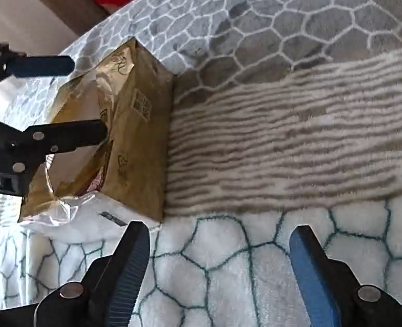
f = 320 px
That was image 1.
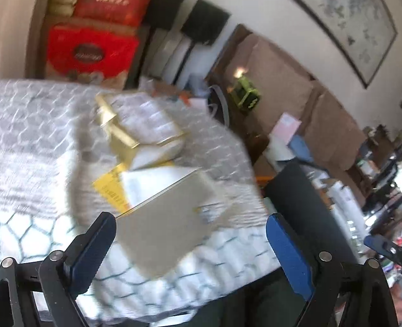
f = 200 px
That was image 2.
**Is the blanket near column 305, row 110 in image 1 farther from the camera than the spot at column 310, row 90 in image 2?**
No.

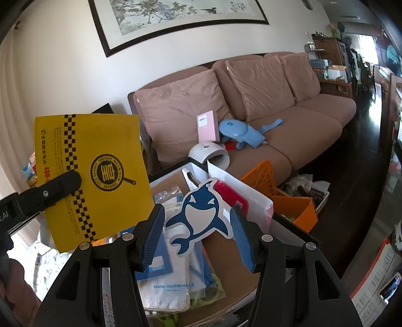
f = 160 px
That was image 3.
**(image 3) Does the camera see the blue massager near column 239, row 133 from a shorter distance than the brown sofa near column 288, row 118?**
Yes.

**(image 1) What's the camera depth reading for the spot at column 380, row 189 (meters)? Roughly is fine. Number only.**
0.13

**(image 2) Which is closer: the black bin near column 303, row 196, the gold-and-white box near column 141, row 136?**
gold-and-white box

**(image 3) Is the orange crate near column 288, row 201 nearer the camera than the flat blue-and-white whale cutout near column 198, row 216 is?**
No.

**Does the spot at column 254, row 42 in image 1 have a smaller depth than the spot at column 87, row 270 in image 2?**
No.

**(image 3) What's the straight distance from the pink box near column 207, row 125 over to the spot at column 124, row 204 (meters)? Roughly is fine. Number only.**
0.73

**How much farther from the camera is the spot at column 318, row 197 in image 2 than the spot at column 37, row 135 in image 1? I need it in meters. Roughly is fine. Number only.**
0.18

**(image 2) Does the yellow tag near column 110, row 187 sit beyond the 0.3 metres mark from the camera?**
No.

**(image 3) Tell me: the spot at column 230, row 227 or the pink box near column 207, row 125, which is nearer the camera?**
spot at column 230, row 227

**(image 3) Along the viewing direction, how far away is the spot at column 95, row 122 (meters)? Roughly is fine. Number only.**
0.13

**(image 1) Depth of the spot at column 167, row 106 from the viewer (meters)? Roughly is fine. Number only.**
0.23

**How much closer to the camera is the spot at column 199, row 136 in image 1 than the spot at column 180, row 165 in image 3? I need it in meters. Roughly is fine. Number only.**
0.18

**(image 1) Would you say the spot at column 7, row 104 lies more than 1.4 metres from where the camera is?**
No.

